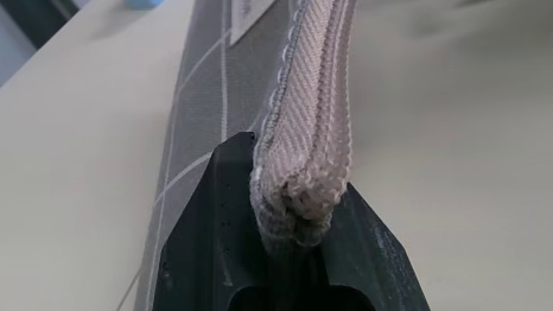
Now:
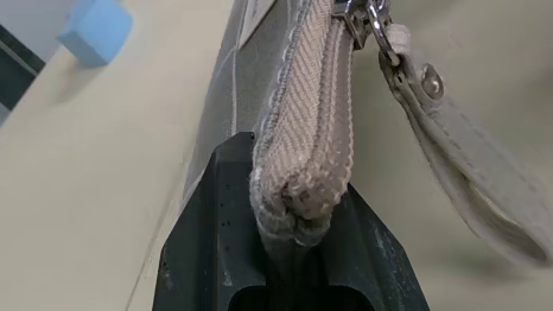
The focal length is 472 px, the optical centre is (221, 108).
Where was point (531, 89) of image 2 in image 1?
out of view
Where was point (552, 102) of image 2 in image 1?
out of view
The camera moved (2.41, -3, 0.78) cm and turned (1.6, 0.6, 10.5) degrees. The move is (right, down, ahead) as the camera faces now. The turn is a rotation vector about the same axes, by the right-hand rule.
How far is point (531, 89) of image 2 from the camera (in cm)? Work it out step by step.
Same point in image 1: out of view, so can't triangulate
Estimated depth ≈ 14.8 cm
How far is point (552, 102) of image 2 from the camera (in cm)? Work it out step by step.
Same point in image 1: out of view, so can't triangulate
Estimated depth ≈ 14.0 cm
